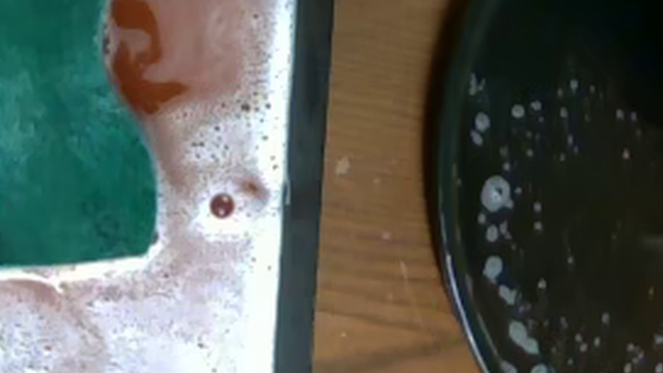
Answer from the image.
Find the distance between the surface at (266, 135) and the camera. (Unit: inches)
Approximately 12.9 inches.

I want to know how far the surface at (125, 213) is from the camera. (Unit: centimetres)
Approximately 29.0 centimetres.

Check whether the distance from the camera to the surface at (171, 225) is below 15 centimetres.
No.

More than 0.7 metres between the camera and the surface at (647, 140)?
No.

